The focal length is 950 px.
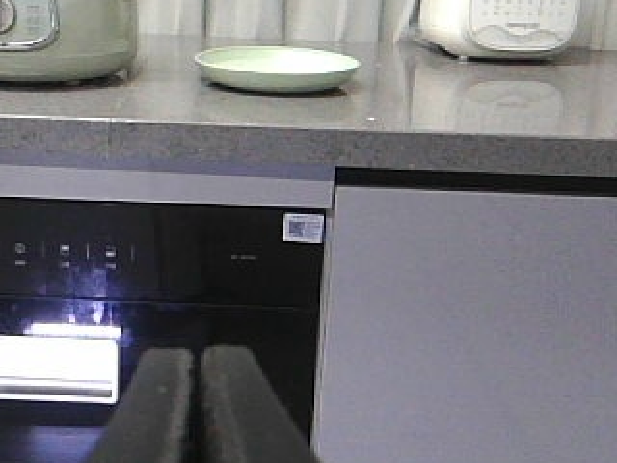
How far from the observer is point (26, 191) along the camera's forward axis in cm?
95.0

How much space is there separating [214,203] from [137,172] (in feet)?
0.278

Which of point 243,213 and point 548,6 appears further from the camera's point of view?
point 548,6

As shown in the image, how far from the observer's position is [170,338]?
3.345 ft

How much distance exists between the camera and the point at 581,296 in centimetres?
102.5

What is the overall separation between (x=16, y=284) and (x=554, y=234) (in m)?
0.555

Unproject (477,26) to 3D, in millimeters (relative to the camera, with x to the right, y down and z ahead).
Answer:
(232, -285, 1344)

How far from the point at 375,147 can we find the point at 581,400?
1.186 feet

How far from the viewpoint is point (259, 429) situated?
9.5cm

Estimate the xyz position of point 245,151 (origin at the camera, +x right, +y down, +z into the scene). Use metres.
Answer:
(-0.061, -0.079, 0.940)

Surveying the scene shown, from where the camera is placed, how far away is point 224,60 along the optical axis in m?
1.186

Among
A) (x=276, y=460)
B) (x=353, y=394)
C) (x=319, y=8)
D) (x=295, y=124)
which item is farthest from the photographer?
(x=319, y=8)

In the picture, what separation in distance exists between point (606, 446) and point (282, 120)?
500 mm

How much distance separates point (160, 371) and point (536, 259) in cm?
93.2

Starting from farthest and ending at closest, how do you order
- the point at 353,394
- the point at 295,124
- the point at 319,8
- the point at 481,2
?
the point at 319,8
the point at 481,2
the point at 353,394
the point at 295,124

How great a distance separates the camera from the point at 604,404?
1.071 m

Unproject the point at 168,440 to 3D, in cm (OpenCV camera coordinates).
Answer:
(-1.3, 2.0, 9.2)

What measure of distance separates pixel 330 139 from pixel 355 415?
0.314 metres

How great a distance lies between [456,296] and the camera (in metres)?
1.018

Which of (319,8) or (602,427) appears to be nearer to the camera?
(602,427)

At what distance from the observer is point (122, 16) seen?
1067 millimetres

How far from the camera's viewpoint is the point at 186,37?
1505 millimetres

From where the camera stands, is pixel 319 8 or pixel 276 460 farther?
pixel 319 8
